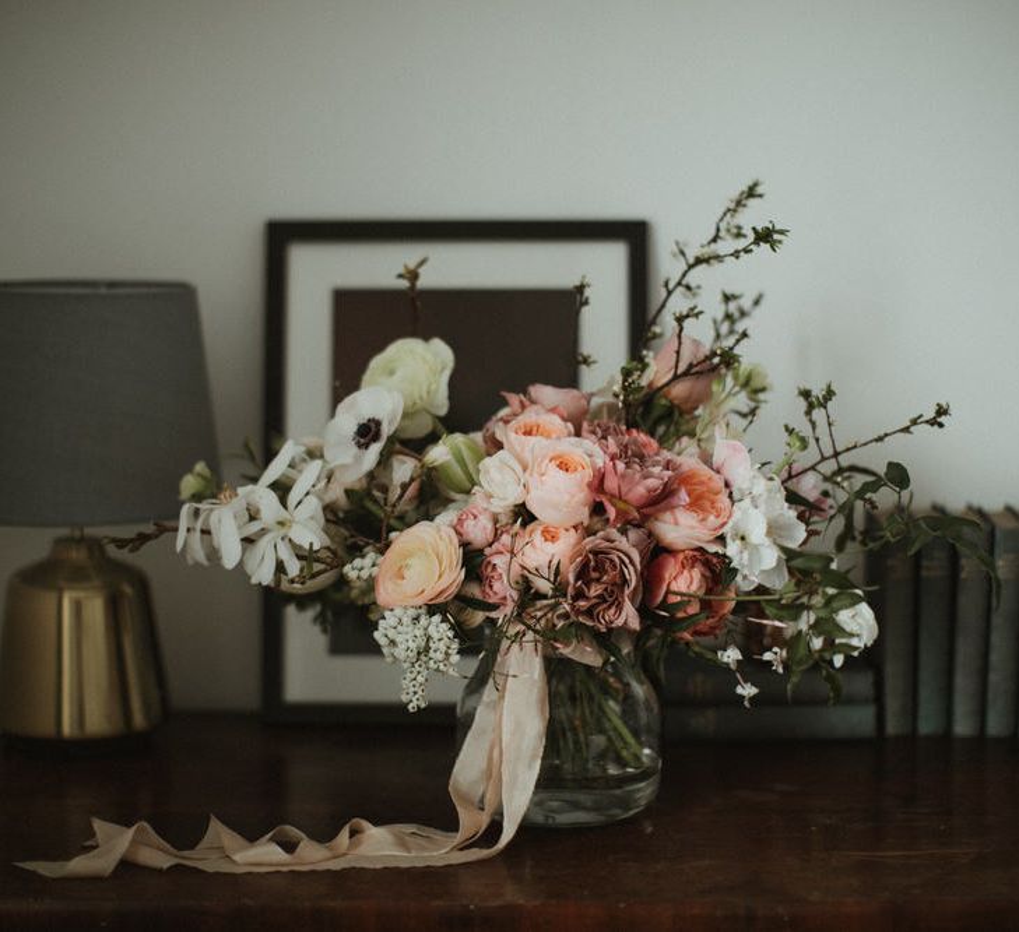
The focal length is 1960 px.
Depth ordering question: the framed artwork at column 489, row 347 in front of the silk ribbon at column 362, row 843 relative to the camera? No.
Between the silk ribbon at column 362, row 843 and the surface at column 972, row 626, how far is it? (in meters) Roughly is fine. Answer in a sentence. The distance from the surface at column 972, row 626 to the silk ribbon at column 362, row 843 is 0.53 m.
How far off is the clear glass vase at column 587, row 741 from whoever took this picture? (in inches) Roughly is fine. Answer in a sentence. In this image, the depth of the clear glass vase at column 587, row 741 is roughly 54 in.
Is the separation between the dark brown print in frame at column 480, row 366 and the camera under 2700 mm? Yes.
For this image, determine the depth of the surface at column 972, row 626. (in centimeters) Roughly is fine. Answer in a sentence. Seen from the camera, the surface at column 972, row 626 lies at a depth of 154 cm.
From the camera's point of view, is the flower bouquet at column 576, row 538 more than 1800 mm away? No.
